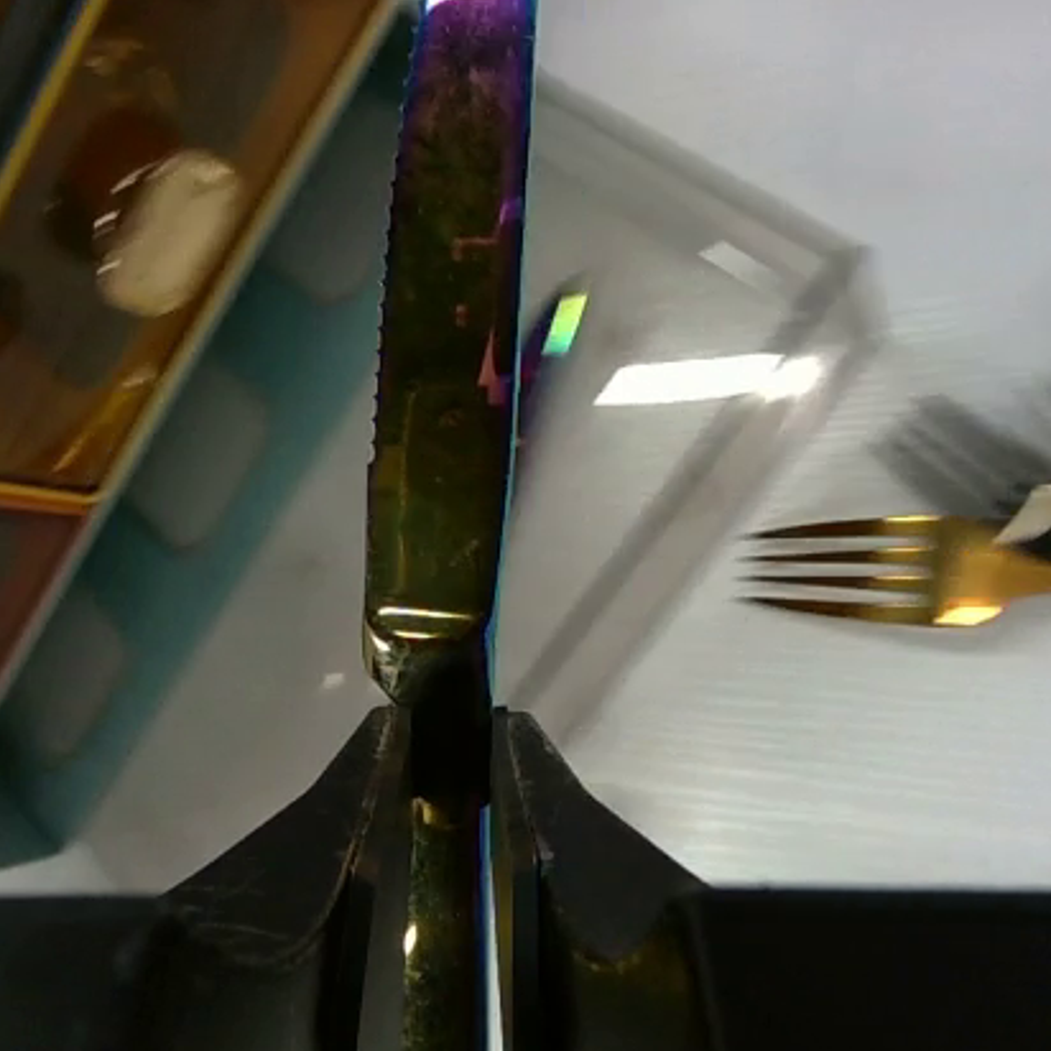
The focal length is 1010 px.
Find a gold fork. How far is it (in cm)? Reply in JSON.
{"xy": [945, 572], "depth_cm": 24.7}
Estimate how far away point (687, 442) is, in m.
0.298
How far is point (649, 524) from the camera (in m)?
0.303
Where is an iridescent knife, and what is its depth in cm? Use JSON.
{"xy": [445, 419], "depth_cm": 12.6}
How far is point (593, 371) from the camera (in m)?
0.313
